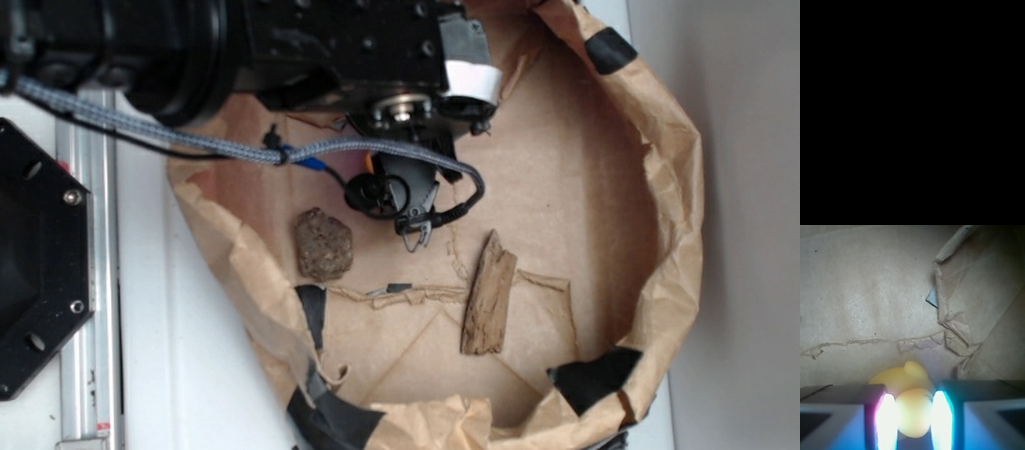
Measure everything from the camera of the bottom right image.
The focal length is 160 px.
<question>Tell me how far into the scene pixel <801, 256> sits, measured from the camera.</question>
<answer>Somewhere near 76 millimetres.</answer>
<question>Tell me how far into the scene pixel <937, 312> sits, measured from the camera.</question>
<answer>Somewhere near 81 millimetres.</answer>
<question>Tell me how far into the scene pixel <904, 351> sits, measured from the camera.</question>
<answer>Somewhere near 79 millimetres.</answer>
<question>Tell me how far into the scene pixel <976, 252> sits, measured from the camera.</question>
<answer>Somewhere near 79 millimetres.</answer>
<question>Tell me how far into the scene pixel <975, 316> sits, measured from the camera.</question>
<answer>Somewhere near 80 millimetres.</answer>
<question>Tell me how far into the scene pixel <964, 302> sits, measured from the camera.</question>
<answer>Somewhere near 80 millimetres.</answer>
